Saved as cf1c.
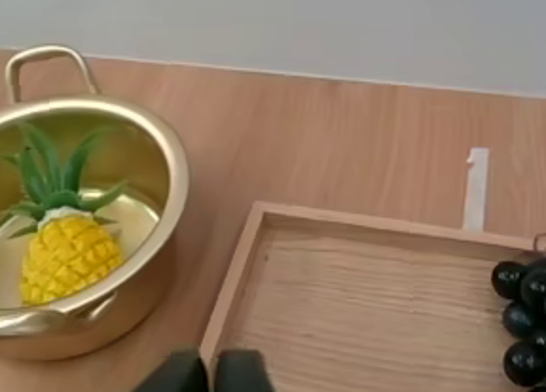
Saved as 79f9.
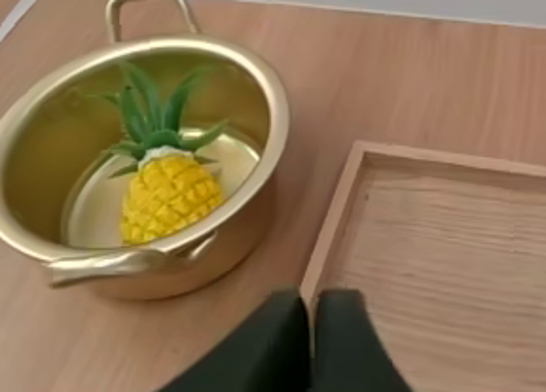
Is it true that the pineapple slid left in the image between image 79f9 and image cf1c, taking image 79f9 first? yes
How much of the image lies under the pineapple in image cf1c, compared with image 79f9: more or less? less
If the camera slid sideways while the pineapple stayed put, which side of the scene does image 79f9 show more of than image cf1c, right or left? left
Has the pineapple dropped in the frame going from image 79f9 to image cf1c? yes
